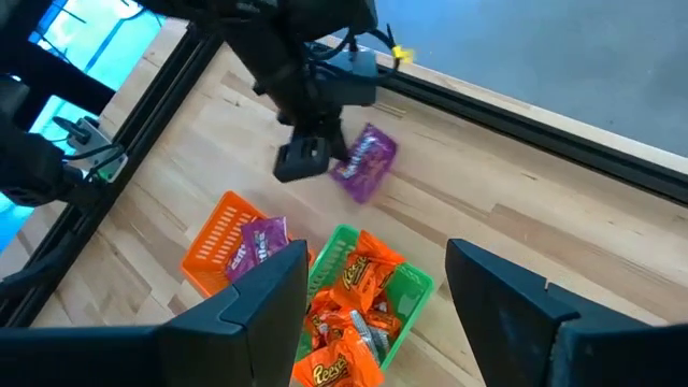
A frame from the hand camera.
What's the z-distance of the purple candy packet seen at (x=359, y=173) from the camera, in inches? 16.4 inches
What's the z-distance of the bright green square plastic bucket seen at (x=410, y=290) from the camera, in inches? 14.4 inches
Compute the real length of the purple candy packet seen at (x=359, y=173). Answer in inches. 3.2 inches
Now find how far the purple candy packet seen at (x=359, y=173) is from the bright green square plastic bucket seen at (x=410, y=290). Answer in inches. 5.7 inches
